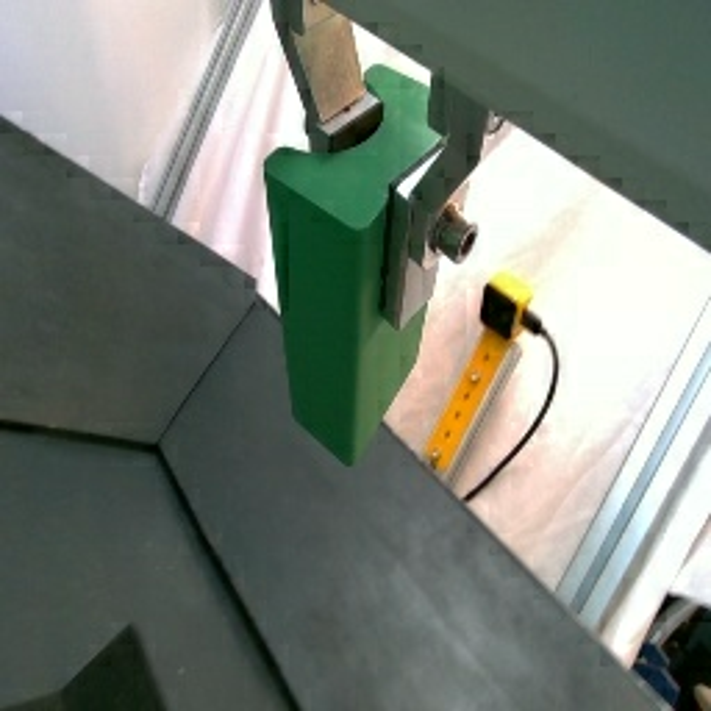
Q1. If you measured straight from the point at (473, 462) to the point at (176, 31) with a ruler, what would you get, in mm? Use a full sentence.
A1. The direct distance between the point at (473, 462) and the point at (176, 31) works out to 921mm.

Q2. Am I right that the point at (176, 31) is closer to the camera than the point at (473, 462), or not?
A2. No

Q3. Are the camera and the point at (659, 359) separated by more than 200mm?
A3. Yes

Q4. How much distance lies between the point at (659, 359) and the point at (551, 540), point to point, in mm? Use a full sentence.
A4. A straight line from the point at (659, 359) to the point at (551, 540) would be 177mm long.

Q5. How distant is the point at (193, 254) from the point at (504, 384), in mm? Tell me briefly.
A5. Straight-line distance, the point at (504, 384) to the point at (193, 254): 400mm.

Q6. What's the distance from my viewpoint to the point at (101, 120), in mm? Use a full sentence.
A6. From where the picture was taken, the point at (101, 120) is about 889mm away.

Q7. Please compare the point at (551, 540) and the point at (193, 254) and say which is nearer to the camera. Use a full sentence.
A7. In the comparison between the point at (551, 540) and the point at (193, 254), the closer to the camera is the point at (551, 540).

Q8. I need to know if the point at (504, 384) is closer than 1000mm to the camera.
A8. Yes

